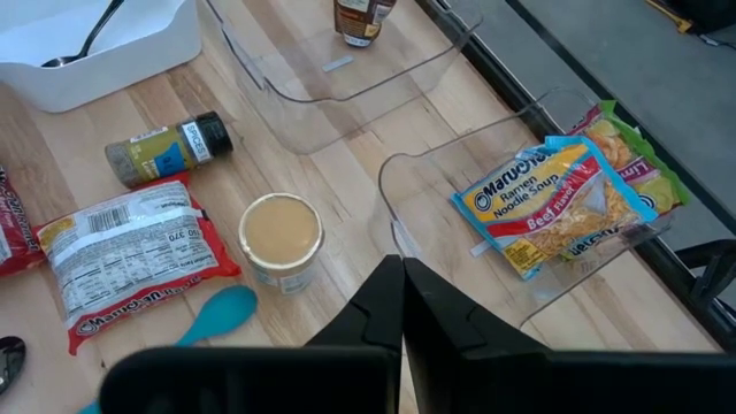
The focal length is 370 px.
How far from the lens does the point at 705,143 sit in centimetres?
186.8

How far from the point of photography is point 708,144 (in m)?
1.87

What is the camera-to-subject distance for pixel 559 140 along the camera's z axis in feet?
1.17

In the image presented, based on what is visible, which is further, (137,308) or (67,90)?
(67,90)

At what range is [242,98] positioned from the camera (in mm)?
432

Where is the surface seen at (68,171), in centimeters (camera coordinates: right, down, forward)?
(-29.3, -3.5, 36.3)

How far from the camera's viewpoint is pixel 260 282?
0.36 m

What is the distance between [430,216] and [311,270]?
16.5cm

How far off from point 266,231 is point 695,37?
299.4 cm

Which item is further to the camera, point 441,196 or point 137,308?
point 441,196

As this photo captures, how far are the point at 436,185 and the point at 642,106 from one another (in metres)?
2.04

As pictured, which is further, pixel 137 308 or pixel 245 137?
pixel 245 137

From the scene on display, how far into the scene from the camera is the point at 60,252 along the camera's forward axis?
0.981 feet

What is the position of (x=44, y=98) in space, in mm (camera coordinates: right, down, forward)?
(-308, -104, 353)

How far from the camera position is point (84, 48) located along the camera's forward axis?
0.41 m

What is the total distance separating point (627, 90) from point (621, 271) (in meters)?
1.95

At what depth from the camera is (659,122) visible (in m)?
1.87

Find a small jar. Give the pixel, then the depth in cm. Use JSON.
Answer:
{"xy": [365, 18], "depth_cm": 45.1}
